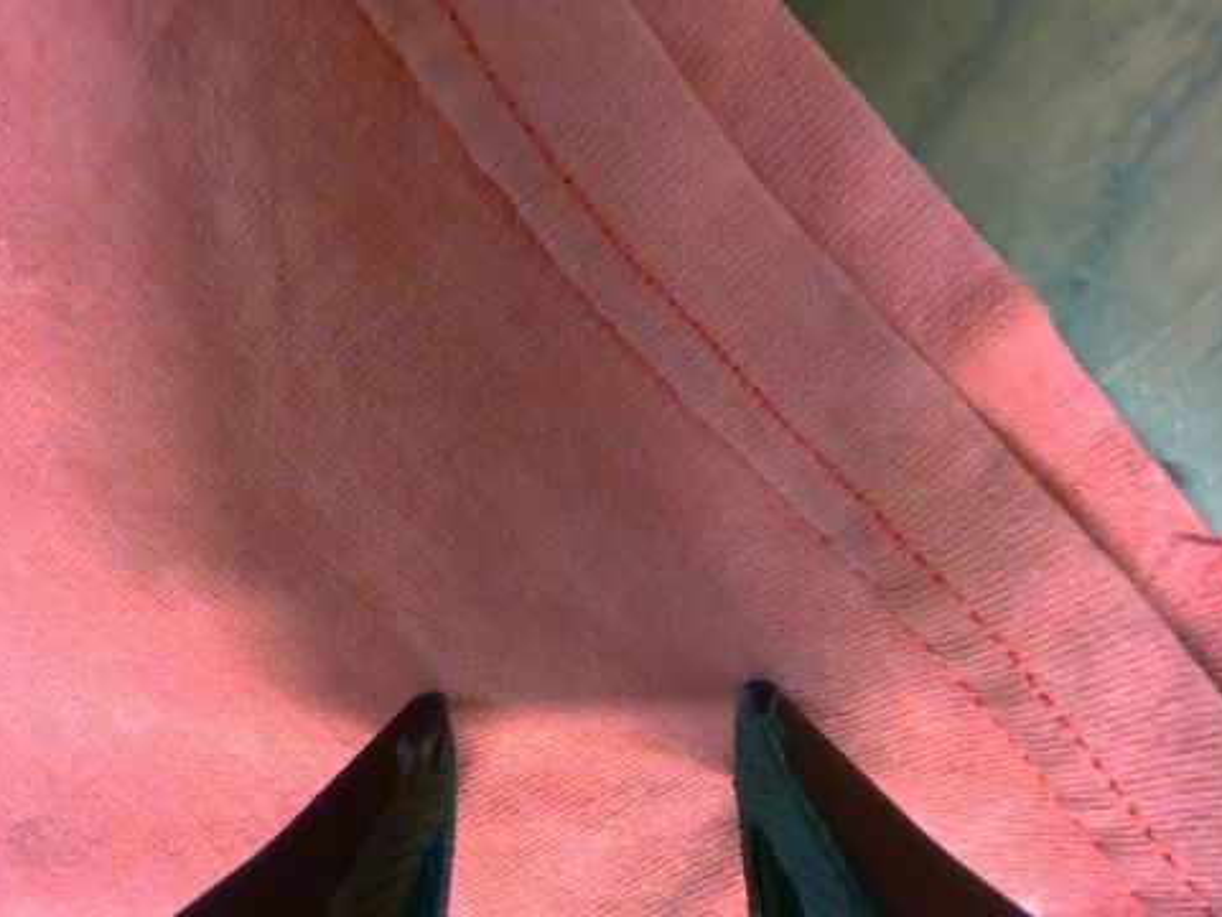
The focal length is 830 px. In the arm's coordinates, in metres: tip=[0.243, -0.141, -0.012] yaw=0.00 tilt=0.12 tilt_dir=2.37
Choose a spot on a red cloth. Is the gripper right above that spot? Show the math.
Red cloth: at (406, 345)
Where the gripper would land: (591, 758)
Error right in the picture ≈ -0.018 m
Error up in the picture ≈ 0.047 m
Picture right, in the arm's axes = (cos(yaw), sin(yaw)) = (cos(0.00), sin(0.00)) = (1.000, 0.000)
Picture up, in the arm's axes = (-sin(yaw), cos(yaw)) = (0.000, 1.000)
Move = error right * picture right + error up * picture up = -0.018 * (1.000, 0.000) + 0.047 * (0.000, 1.000) = (-0.018, 0.047) m
New position = tip + move = (0.243, -0.141) + (-0.018, 0.047) = (0.225, -0.094) m
Distance to move = sqrt((-0.018)^2 + 0.047^2) = 0.050 m
Lined up (within 0.02 m)? 0.050 >= 0.02, so no
